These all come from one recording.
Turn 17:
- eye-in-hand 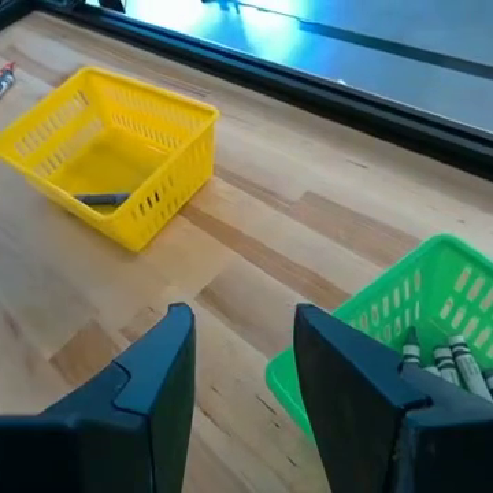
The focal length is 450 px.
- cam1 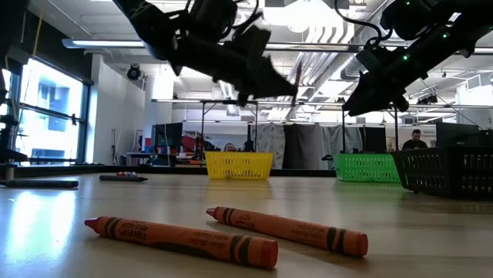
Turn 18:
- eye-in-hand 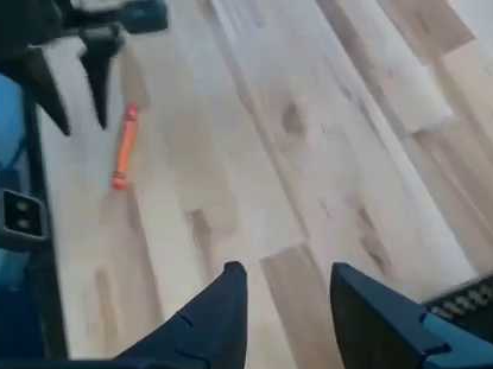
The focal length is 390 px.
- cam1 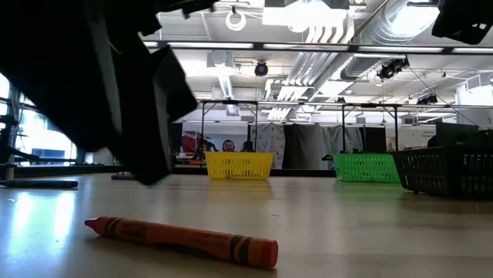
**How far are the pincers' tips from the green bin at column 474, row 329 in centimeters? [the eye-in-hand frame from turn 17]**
16.6

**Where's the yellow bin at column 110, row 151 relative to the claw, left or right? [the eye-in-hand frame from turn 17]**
left

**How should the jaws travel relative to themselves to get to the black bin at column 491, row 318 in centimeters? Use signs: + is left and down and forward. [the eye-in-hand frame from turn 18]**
-13.2, 8.8, 10.2

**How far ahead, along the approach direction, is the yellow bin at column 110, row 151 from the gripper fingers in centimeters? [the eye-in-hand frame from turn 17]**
30.0

